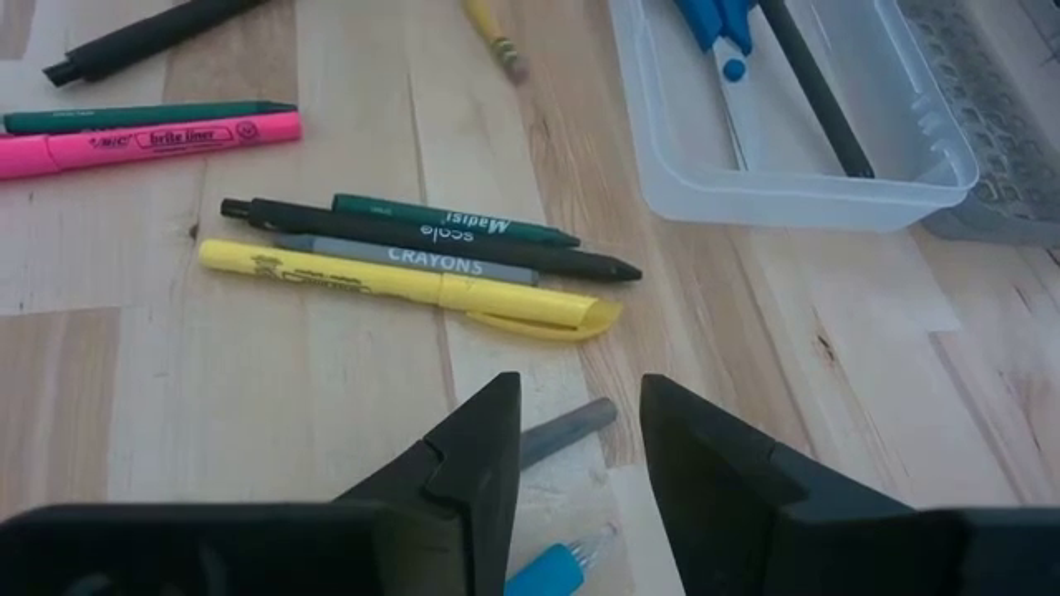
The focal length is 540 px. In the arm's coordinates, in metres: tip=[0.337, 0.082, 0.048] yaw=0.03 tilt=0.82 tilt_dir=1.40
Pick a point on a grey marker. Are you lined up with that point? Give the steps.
Grey marker: pixel (563, 434)
Spot straight below the gripper: (522, 449)
Offset right in the image ≈ 0.013 m
Offset up in the image ≈ 0.005 m
Image right, in the arm's axes = (cos(yaw), sin(yaw)) = (cos(0.03), sin(0.03)) = (1.000, 0.030)
Image up, in the arm's axes = (-sin(yaw), cos(yaw)) = (-0.030, 1.000)
Move = offset right × image right + offset up × image up = 0.013 × (1.000, 0.030) + 0.005 × (-0.030, 1.000) = (0.013, 0.005) m
Target = tip + move = (0.337, 0.082) + (0.013, 0.005) = (0.350, 0.087) m
Length of the move = √(0.013² + 0.005²) = 0.014 m
Lined up (within 0.02 m)? 0.014 < 0.02, so yes
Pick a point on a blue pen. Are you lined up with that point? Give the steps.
Blue pen: pixel (555, 570)
Spot straight below the gripper: (522, 449)
Offset right in the image ≈ 0.008 m
Offset up in the image ≈ -0.034 m
Image right, in the arm's axes = (cos(yaw), sin(yaw)) = (cos(0.03), sin(0.03)) = (1.000, 0.030)
Image up, in the arm's axes = (-sin(yaw), cos(yaw)) = (-0.030, 1.000)
Move = offset right × image right + offset up × image up = 0.008 × (1.000, 0.030) + (-0.034) × (-0.030, 1.000) = (0.009, -0.034) m
Target = tip + move = (0.337, 0.082) + (0.009, -0.034) = (0.346, 0.048) m
Length of the move = √(0.009² + (-0.034)²) = 0.035 m
Lined up (within 0.02 m)? 0.035 ≥ 0.02, so no
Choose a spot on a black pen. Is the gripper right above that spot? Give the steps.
Black pen: pixel (812, 100)
Spot straight below the gripper: (522, 449)
Offset right in the image ≈ 0.133 m
Offset up in the image ≈ 0.163 m
Image right, in the arm's axes = (cos(yaw), sin(yaw)) = (cos(0.03), sin(0.03)) = (1.000, 0.030)
Image up, in the arm's axes = (-sin(yaw), cos(yaw)) = (-0.030, 1.000)
Move = offset right × image right + offset up × image up = 0.133 × (1.000, 0.030) + 0.163 × (-0.030, 1.000) = (0.128, 0.167) m
Target = tip + move = (0.337, 0.082) + (0.128, 0.167) = (0.465, 0.249) m
Length of the move = √(0.128² + 0.167²) = 0.210 m
Lined up (within 0.02 m)? 0.210 ≥ 0.02, so no
